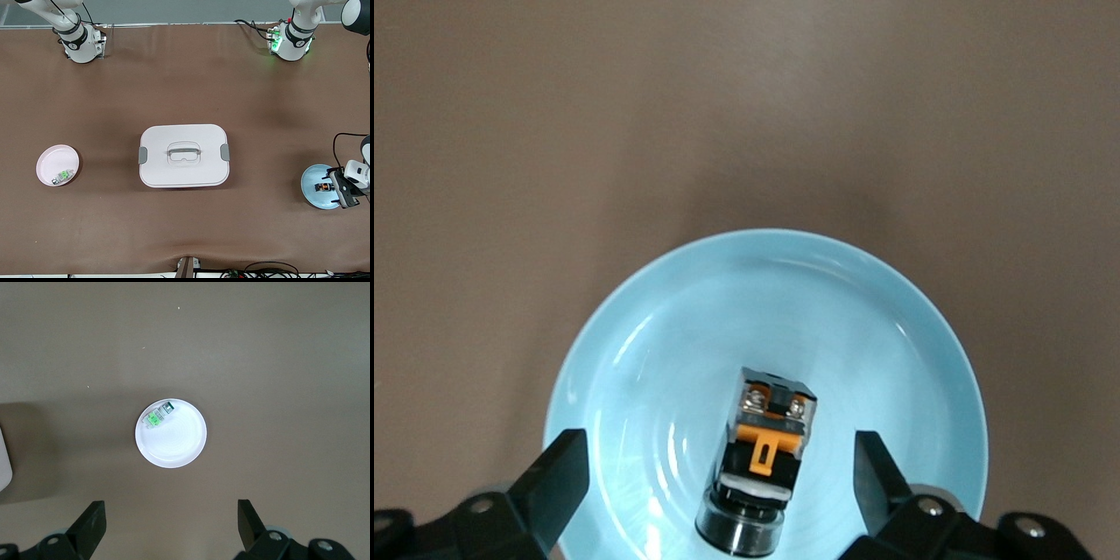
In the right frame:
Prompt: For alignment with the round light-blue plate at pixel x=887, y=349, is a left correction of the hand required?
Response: no

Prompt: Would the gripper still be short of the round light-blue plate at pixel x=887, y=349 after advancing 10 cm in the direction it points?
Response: no

